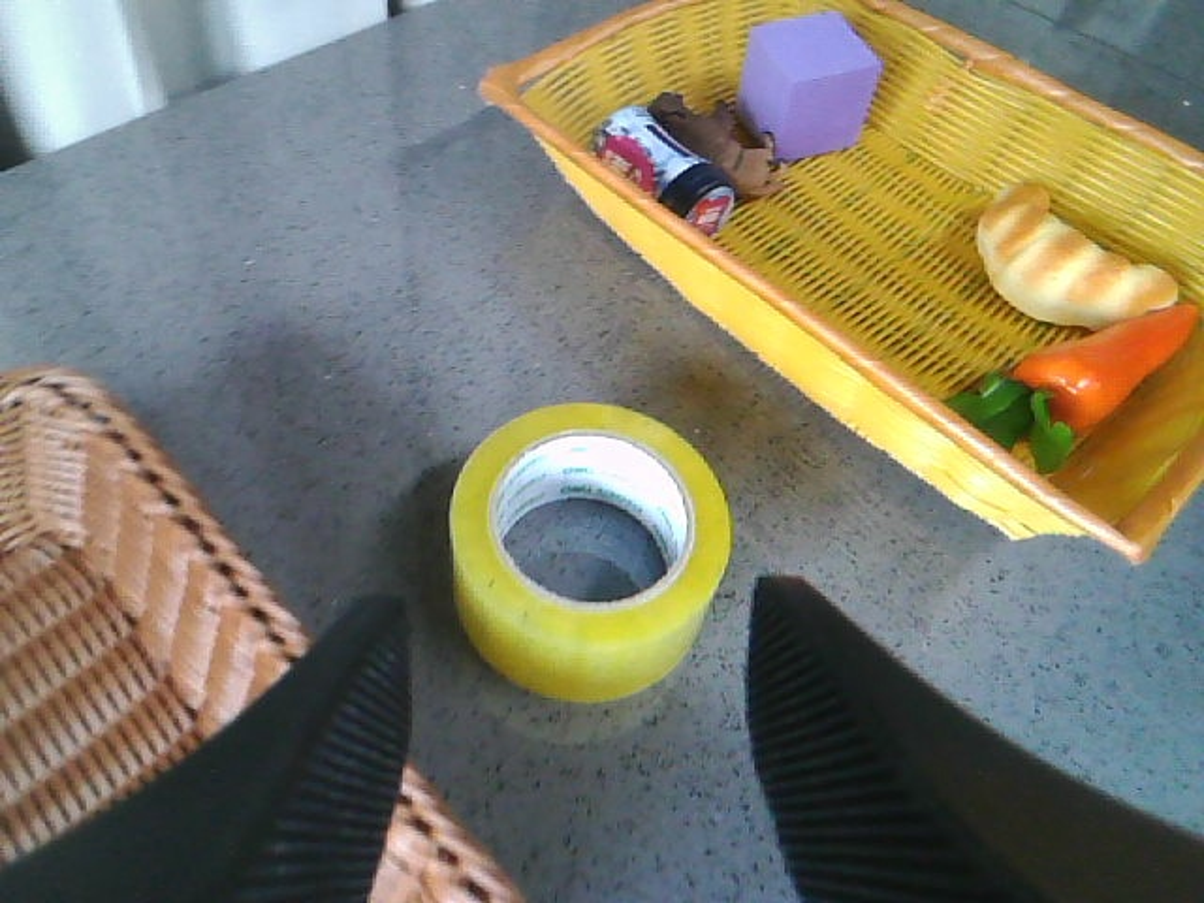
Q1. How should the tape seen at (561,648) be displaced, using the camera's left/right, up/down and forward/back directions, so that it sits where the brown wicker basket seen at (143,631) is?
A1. Left: 16.2 centimeters, then up: 0.2 centimeters, then forward: 2.0 centimeters.

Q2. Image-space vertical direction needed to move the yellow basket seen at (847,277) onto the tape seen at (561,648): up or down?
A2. Down.

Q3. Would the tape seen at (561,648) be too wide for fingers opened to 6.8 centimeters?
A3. Yes.

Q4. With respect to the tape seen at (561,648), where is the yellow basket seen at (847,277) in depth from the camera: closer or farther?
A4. Farther.

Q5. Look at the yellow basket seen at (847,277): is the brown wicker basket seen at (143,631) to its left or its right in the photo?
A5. Left.

